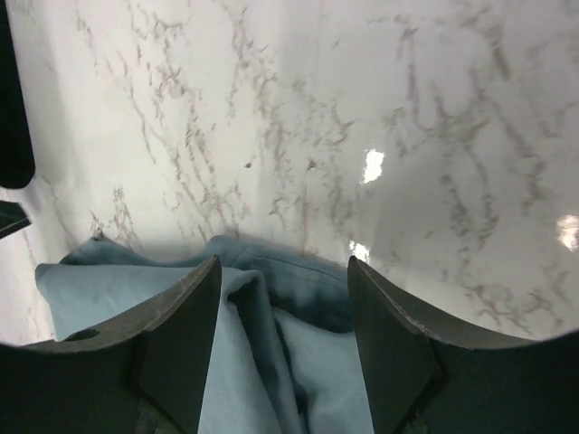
The fabric at x=284, y=375 is located seven centimetres from the end effector's fingertips.
